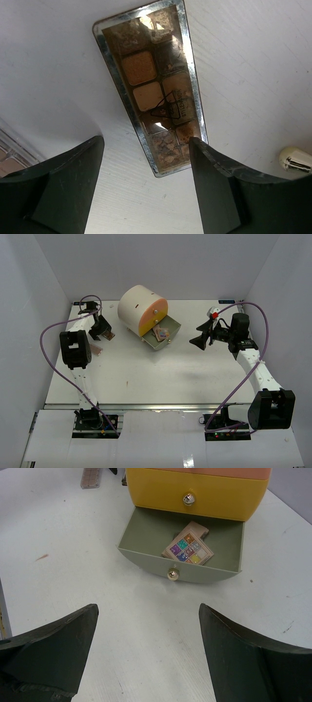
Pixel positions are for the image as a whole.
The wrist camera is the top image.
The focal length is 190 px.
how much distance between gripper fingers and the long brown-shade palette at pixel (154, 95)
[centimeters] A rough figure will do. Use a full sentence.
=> The gap between the jaw tips and the long brown-shade palette at pixel (154, 95) is about 4 cm.
